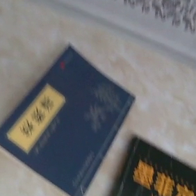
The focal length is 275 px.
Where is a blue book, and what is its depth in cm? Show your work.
Location: (64, 117)
Opposite edges: (29, 92), (108, 148)
Size in the image = sqrt((108 - 29)**2 + (148 - 92)**2) = 97 px
True size ~ 12.8 cm
Distance = focal length * true size / size in the image = 275 * 12.8 / 97 = 36.3 cm
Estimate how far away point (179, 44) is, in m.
0.499
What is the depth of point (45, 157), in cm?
32.9
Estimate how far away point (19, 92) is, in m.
0.370
